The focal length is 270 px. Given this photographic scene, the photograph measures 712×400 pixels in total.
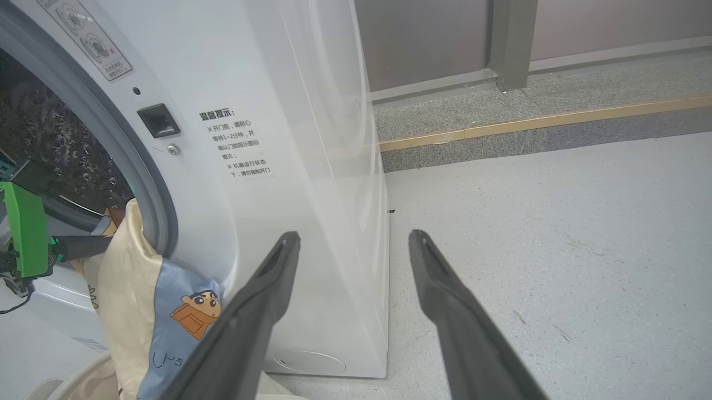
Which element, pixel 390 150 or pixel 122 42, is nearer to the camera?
pixel 122 42

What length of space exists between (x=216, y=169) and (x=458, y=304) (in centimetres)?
18.1

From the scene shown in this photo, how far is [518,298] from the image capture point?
52.3cm

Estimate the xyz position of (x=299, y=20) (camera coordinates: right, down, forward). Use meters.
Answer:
(-0.040, -0.129, 0.194)

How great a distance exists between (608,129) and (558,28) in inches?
15.85

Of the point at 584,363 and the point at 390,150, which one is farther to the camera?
the point at 390,150

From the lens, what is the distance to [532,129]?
2.688 feet

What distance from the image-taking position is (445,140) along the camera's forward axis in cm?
87.4

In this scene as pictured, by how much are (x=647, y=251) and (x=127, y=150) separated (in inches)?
33.64

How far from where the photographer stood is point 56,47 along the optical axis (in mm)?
164

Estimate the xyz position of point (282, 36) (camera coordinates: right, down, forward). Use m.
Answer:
(-0.043, -0.099, 0.164)

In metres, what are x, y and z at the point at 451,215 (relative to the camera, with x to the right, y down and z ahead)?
(0.260, 0.043, 0.733)

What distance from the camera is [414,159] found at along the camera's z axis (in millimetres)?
911

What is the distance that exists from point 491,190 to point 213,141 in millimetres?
765

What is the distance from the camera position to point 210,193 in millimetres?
232

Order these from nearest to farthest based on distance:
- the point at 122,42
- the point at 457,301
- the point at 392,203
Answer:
the point at 457,301 < the point at 122,42 < the point at 392,203

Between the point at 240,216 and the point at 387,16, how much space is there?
1.000 meters

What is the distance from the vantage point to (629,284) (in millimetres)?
493

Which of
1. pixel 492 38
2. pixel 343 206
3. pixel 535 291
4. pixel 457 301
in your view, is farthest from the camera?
pixel 492 38

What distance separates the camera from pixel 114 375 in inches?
15.70

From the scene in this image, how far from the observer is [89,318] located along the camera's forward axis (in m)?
0.408

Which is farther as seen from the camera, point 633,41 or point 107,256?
point 633,41

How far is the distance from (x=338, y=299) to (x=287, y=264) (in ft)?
0.710
